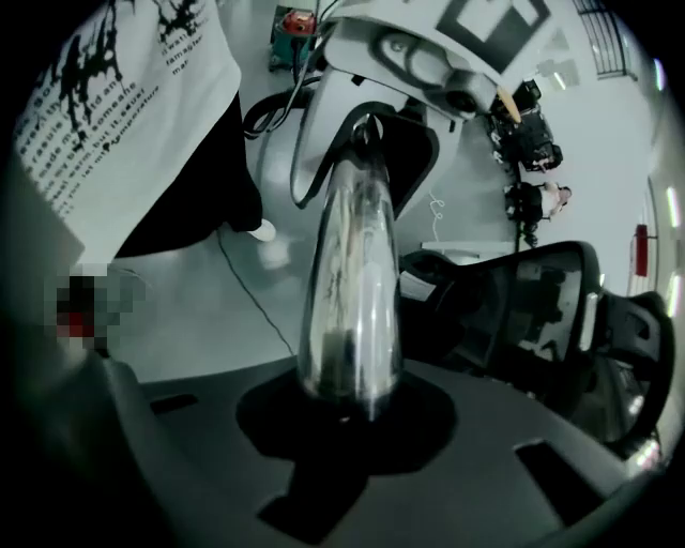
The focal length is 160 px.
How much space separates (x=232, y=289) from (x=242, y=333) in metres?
0.303

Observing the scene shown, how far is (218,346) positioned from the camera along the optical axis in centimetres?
86.9

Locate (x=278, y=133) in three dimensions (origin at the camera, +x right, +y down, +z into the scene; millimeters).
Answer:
(-461, -915, 817)

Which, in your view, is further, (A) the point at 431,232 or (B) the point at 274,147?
(A) the point at 431,232

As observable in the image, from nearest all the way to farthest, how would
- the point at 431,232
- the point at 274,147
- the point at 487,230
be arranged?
the point at 274,147
the point at 431,232
the point at 487,230

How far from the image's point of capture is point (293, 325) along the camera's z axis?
1.023 m

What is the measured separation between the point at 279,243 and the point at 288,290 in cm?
29.8

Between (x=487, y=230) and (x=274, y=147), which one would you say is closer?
(x=274, y=147)

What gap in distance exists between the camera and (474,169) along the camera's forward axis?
1.555 meters

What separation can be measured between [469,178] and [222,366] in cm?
304.4

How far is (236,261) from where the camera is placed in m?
0.853

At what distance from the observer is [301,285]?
1005 mm

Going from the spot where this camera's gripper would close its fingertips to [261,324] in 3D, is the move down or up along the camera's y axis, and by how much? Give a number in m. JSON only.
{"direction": "down", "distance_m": 0.291}

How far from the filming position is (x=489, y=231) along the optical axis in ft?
5.936

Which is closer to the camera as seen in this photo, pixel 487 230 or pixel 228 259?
pixel 228 259

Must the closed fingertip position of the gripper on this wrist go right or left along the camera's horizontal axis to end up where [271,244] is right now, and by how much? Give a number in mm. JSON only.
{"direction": "left", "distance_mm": 463}

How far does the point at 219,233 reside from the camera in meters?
0.795

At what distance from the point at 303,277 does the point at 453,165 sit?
189.7cm

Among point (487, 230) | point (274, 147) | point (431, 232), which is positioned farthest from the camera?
point (487, 230)

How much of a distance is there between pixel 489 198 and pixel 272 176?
2676mm

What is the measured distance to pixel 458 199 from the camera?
145.9cm

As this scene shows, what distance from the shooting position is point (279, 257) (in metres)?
0.944

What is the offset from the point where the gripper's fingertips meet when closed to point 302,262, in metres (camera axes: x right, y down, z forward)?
(-0.285, -0.113, 0.883)

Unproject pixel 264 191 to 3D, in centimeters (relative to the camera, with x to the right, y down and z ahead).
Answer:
(-50.8, -49.2, 85.2)

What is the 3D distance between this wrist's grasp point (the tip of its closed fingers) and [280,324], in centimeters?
103.2

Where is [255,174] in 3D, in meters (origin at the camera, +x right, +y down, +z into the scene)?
(-0.572, -0.595, 0.818)

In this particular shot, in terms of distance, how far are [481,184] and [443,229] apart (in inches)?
45.28
